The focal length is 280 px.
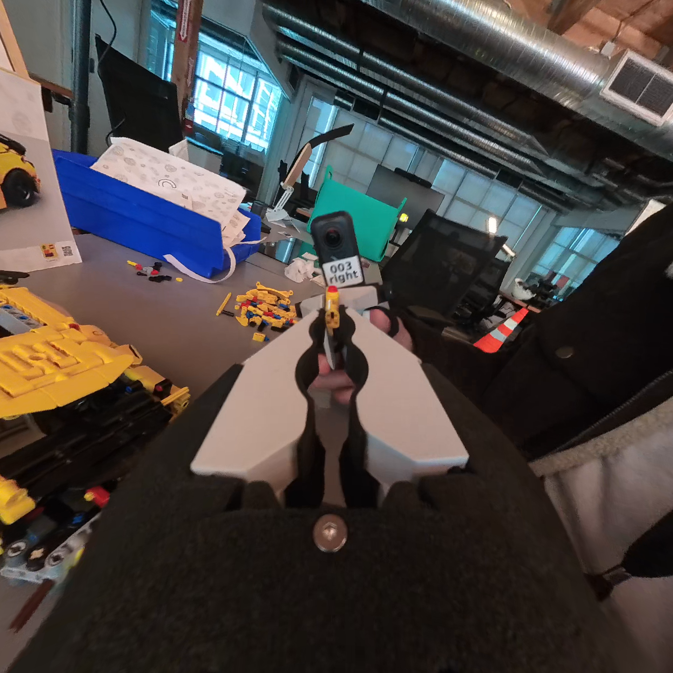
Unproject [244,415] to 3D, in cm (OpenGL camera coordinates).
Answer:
(-2.5, -2.1, -7.6)

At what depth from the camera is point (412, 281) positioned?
4.298 feet

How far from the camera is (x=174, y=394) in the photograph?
7.87 inches

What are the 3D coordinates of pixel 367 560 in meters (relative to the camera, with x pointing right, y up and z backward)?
(0.005, -0.037, -0.046)

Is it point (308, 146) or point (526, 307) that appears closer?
point (308, 146)

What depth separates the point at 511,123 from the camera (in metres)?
4.471

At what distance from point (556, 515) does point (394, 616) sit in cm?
3.9

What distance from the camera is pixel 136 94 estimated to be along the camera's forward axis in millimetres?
1083

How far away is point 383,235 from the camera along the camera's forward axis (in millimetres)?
1356

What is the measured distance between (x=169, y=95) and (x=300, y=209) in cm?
159.3

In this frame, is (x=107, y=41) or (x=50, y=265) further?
(x=107, y=41)

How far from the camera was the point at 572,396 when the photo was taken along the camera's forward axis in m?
0.259

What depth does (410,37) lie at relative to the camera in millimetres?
3951

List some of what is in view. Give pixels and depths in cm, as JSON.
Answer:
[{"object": "blue bin", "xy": [145, 218], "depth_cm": 44.8}, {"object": "grey table", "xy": [164, 327], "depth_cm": 33.1}, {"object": "half-built yellow model car", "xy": [54, 364], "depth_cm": 15.5}]

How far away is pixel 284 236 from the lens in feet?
3.617

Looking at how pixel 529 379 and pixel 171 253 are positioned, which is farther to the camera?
pixel 171 253

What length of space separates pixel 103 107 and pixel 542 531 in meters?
5.567
